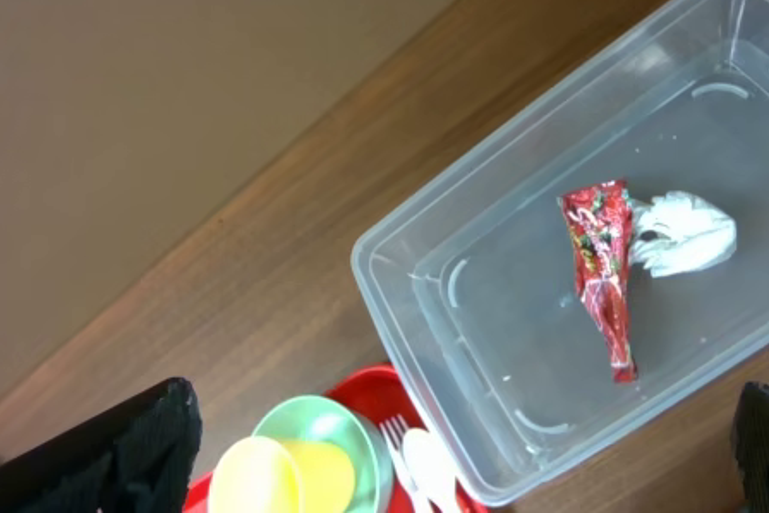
shift to point the jaws at the bowl at pixel (308, 419) (meters) ... 0.12 left, 0.25 down
end effector to the bowl at pixel (308, 419) axial (meters) ... 0.24
the red wrapper at pixel (598, 213) offset left or right of the gripper (meters) ... 0.09 right
fingertip approach distance the red wrapper at pixel (598, 213) (meters) ... 0.27
